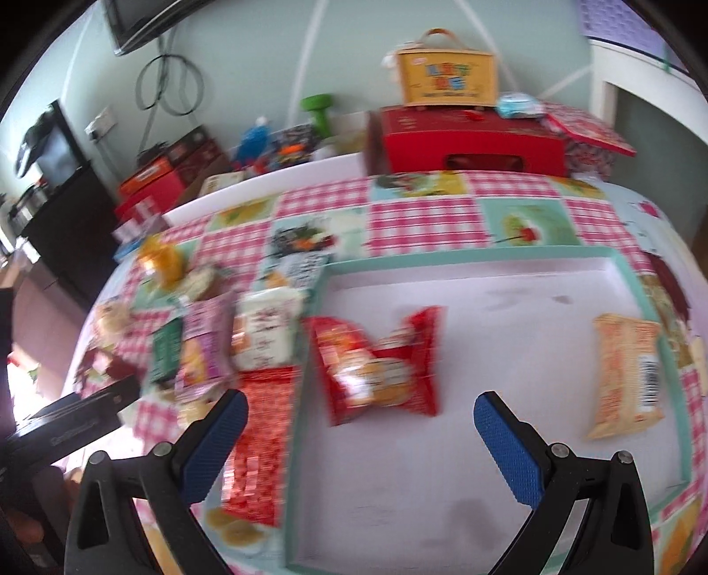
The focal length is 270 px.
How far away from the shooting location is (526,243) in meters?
0.24

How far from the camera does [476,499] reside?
126 mm

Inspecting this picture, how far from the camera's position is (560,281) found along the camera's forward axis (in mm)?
200

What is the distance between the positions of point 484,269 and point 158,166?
701 millimetres

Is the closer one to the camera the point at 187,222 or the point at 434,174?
the point at 434,174

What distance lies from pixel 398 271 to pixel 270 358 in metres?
0.13

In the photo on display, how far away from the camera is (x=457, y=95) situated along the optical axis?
0.40 m

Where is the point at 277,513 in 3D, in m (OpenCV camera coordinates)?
(-0.054, 0.134, 0.139)

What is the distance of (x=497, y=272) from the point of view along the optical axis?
8.54 inches

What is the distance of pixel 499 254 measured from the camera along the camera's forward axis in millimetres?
205

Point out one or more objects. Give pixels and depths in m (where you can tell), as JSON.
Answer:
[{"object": "mint-rimmed tray", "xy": [502, 324], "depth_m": 0.192}, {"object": "pale orange packet", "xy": [629, 376]}, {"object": "red packet", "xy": [381, 367], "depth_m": 0.141}]

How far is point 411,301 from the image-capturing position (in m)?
0.22

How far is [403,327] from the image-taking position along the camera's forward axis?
0.15 meters

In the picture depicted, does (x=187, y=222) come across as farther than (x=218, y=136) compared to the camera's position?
No

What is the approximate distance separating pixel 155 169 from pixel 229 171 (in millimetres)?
221

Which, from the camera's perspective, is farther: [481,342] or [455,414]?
[481,342]

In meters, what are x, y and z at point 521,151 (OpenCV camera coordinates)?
(0.274, -0.271, 0.342)

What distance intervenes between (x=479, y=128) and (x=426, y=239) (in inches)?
11.00
